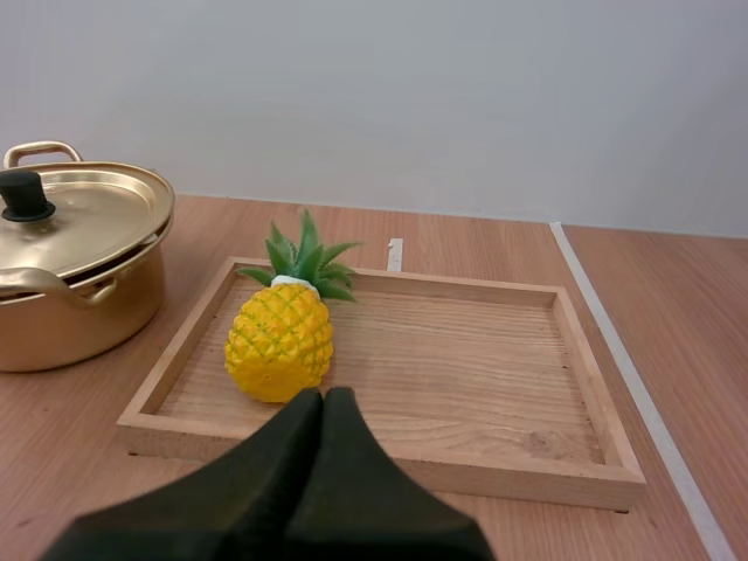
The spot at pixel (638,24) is 186 millimeters above the work surface.
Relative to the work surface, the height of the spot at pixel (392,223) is 0 millimeters.
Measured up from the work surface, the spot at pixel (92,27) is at 158 millimeters.
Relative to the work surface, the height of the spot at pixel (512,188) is 35 millimeters.
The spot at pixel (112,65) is 128 millimeters above the work surface.
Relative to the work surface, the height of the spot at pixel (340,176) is 33 millimeters.
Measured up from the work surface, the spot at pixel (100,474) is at 0 millimeters.
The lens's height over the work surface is 220 millimeters.
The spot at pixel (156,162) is 35 millimeters above the work surface.
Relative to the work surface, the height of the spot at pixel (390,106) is 107 millimeters.
